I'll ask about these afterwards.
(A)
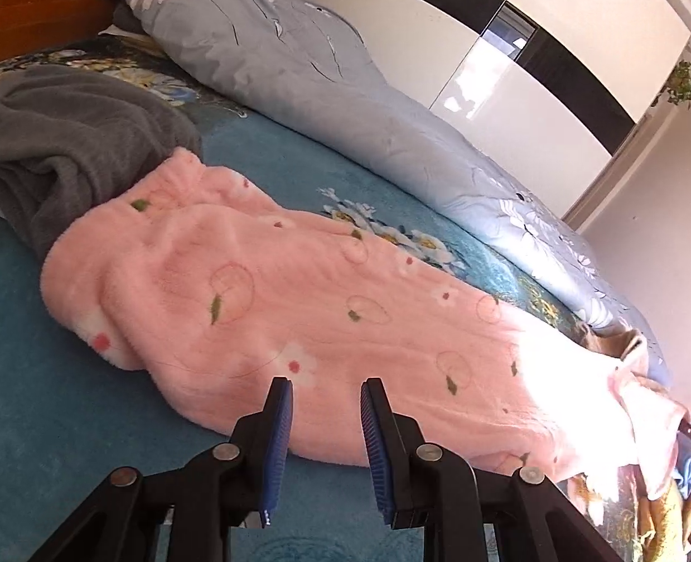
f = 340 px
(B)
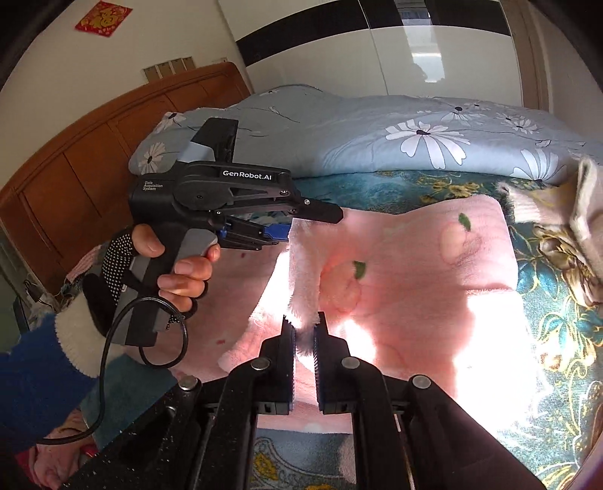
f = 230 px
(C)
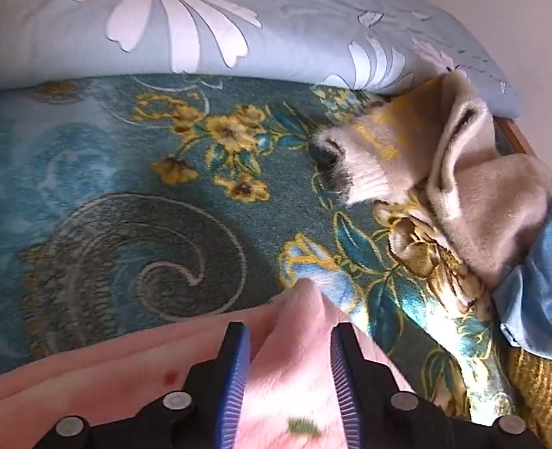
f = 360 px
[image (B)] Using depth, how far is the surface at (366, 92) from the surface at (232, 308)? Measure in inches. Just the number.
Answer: 65.9
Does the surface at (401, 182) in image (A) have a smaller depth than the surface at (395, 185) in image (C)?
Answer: no
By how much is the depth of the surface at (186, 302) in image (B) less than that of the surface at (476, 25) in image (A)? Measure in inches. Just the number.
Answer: 117.2
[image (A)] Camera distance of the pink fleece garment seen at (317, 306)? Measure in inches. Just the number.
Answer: 9.8
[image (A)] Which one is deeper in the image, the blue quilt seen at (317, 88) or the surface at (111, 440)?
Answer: blue quilt seen at (317, 88)
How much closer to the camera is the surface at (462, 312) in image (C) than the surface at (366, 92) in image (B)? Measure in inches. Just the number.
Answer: 36.6
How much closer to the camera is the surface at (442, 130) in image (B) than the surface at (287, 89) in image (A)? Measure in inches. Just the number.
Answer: 5.4
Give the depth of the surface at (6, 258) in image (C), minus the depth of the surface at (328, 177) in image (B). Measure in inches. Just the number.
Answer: -12.0
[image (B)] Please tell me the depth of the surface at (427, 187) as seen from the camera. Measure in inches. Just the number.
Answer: 13.5
